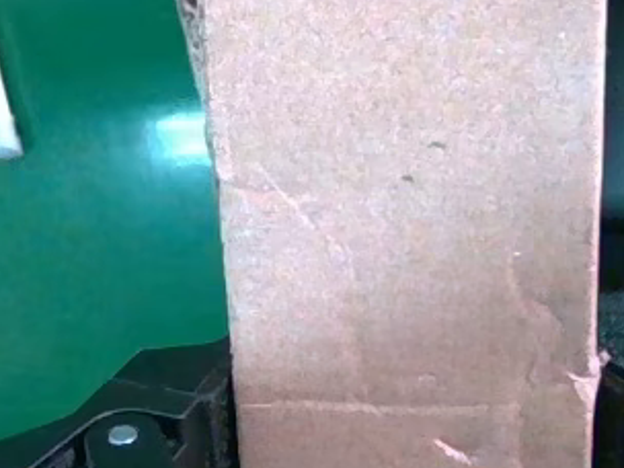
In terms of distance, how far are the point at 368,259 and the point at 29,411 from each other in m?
1.529

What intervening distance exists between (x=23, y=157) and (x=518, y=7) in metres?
1.308

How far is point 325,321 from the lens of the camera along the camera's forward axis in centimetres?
13.5

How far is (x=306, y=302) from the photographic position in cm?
13.5

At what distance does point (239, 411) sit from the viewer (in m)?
0.139

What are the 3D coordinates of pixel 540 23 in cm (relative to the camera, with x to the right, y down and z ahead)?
(3.1, -2.9, 12.4)

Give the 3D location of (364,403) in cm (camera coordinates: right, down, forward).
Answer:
(0.8, 2.6, 13.6)

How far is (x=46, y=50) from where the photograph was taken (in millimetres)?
1265

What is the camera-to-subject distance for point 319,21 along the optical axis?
128 millimetres

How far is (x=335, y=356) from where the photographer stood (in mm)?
136

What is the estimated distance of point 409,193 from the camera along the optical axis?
0.428ft

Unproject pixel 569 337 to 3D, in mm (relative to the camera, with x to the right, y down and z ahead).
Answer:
(38, 15, 130)

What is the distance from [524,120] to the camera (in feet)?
0.414

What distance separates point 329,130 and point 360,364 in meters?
0.035

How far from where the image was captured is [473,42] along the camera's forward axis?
0.412 ft

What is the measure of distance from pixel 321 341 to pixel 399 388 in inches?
0.55
